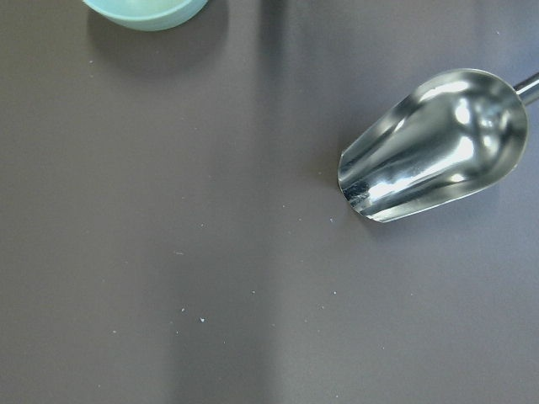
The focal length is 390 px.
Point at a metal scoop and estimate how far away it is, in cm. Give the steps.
Pixel: (434, 144)
Edge pixels: (423, 83), (461, 198)
Apparent size = √((461 - 423)² + (198 - 83)²) = 121 px
Physical size ≈ 9.8 cm
Depth = focal length · physical size / apparent size = 390 · 9.8 / 121 = 31.6 cm
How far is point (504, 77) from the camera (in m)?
0.345
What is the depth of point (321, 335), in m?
0.337
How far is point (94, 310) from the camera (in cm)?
35.0
